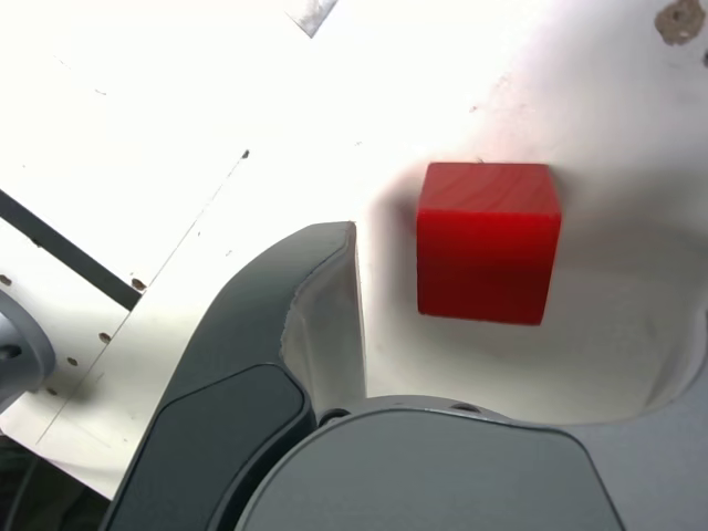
[request] Are the camera and the plain red cube at (x=487, y=240) separated by more than 10 in?
a: No
b: Yes
[reply] a: No
[request] Are the camera and the spot at (x=191, y=205) separated by more than 14 in?
a: No
b: Yes
[reply] a: No
[request] Are the camera and the spot at (x=657, y=326) separated by more than 3 in?
a: No
b: Yes
[reply] b: Yes
[request] Are the camera and the spot at (x=101, y=186) separated by more than 5 in?
a: No
b: Yes
[reply] b: Yes
[request] Are the camera and the spot at (x=269, y=407) separated by more than 5 in?
a: No
b: Yes
[reply] a: No
[request] Are the camera and the spot at (x=458, y=137) separated by more than 10 in?
a: Yes
b: No
[reply] b: No
